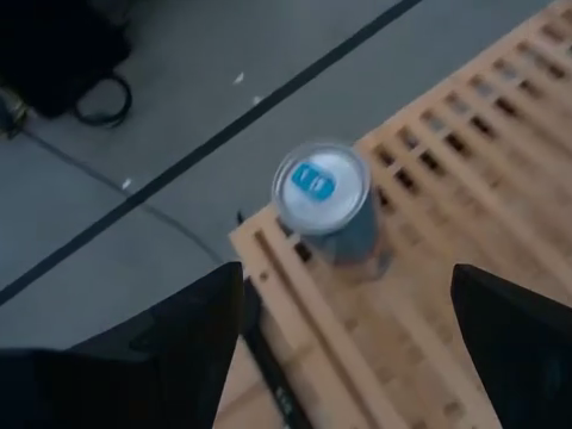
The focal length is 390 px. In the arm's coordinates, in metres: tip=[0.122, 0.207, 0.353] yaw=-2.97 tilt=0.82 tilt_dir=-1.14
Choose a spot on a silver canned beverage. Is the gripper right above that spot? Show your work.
Silver canned beverage: pixel (323, 198)
Where the gripper would land: (410, 354)
Gap right in the image ≈ -0.027 m
Gap up in the image ≈ 0.062 m
Image right, in the arm's axes = (cos(yaw), sin(yaw)) = (cos(-2.97), sin(-2.97)) = (-0.985, -0.171)
Image up, in the arm's axes = (-sin(yaw), cos(yaw)) = (0.171, -0.985)
Move = gap right × image right + gap up × image up = -0.027 × (-0.985, -0.171) + 0.062 × (0.171, -0.985) = (0.037, -0.056) m
Target = tip + move = (0.122, 0.207) + (0.037, -0.056) = (0.159, 0.151) m
Distance to move = √(0.037² + (-0.056)²) = 0.067 m
Lined up (within 0.02 m)? 0.067 ≥ 0.02, so no
